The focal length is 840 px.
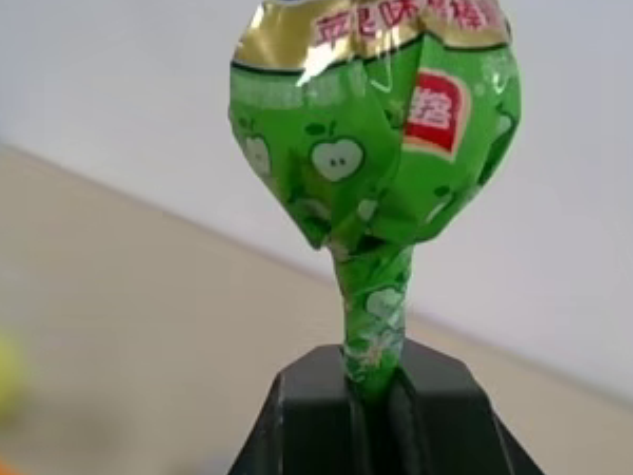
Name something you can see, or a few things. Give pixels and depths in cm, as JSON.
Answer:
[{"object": "green-wrapped lollipop", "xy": [374, 123], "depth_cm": 7.8}]

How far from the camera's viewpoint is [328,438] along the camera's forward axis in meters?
0.072

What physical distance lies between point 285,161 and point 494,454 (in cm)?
3.4

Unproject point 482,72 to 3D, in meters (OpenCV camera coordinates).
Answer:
(0.016, -0.016, 0.080)

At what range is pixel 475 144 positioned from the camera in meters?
0.081

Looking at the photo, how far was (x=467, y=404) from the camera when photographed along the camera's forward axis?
7.7 cm

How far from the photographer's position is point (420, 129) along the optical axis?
0.079 meters

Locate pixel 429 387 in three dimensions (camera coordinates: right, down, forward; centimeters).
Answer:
(1.1, 1.5, 8.0)

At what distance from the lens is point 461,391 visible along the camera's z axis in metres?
0.079

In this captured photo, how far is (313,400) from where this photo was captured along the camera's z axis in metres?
0.078

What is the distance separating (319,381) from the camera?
82 millimetres

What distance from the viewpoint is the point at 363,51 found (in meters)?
0.079

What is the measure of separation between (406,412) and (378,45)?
1.35 inches
